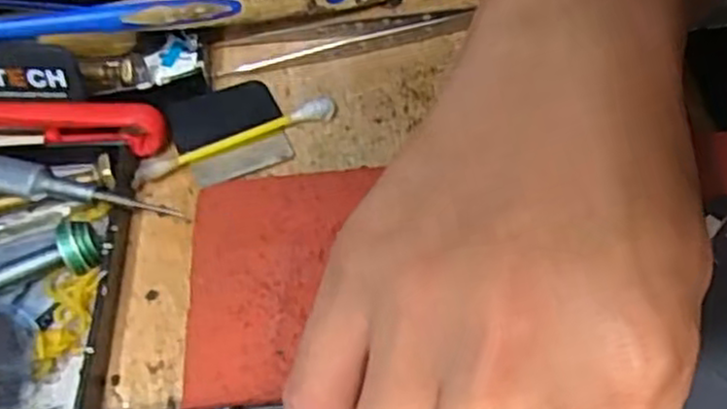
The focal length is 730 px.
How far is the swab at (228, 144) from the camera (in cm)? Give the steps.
Endpoints: (136, 177), (334, 104)
Actual size ≈ 7.9 cm
Size in the image = √((334 − 136)² + (177 − 104)²) = 211 px
Distance from the camera = focal length × actual size ÷ size in the image = 730 × 7.9 ÷ 211 = 27.3 cm
